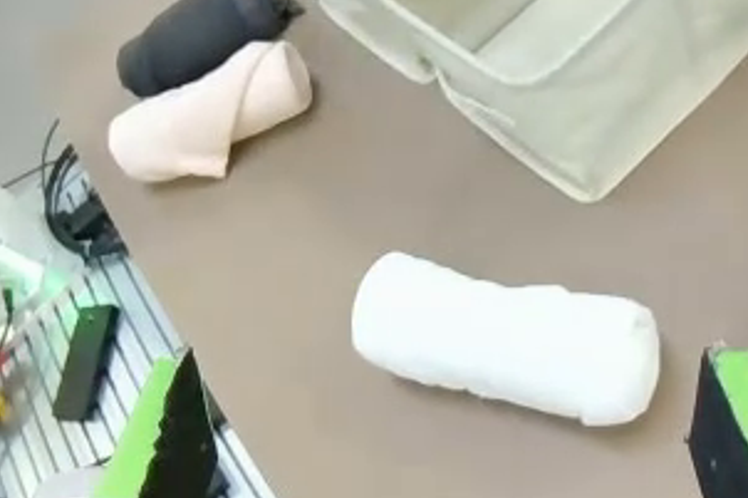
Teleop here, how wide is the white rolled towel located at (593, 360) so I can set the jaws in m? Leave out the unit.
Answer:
0.075
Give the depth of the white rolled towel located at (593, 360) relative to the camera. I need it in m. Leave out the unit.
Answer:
0.538
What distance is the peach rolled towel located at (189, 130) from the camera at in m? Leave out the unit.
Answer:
0.860
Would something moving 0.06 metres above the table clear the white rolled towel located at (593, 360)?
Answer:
No
